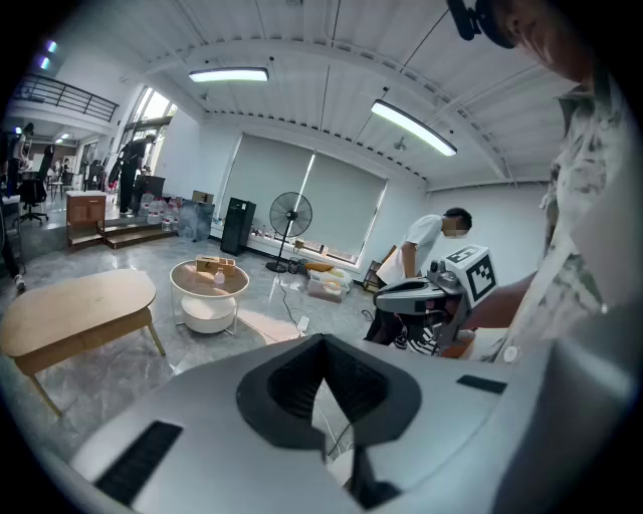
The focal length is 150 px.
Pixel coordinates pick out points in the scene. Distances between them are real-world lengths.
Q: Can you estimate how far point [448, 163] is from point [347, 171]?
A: ~2.2 m
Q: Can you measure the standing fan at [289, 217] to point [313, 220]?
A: ~0.9 m
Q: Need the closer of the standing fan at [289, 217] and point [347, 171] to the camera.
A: the standing fan at [289, 217]
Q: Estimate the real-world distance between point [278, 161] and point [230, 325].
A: ~3.5 m
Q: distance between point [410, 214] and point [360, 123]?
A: ~2.4 m
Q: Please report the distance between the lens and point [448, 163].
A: ~2.0 m
